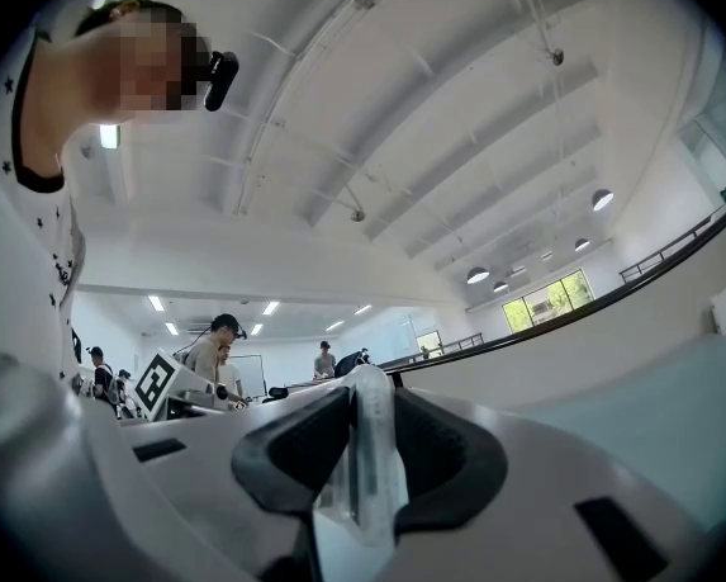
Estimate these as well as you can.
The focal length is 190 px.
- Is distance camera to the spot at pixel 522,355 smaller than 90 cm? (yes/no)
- yes
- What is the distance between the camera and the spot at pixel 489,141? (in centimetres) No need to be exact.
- 219 cm
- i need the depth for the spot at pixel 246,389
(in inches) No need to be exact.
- 120 in
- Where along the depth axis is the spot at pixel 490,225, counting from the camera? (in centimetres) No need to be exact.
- 417 cm
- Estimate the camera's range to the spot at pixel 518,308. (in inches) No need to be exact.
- 199 in
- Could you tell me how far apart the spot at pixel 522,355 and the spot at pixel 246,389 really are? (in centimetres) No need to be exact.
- 407 cm
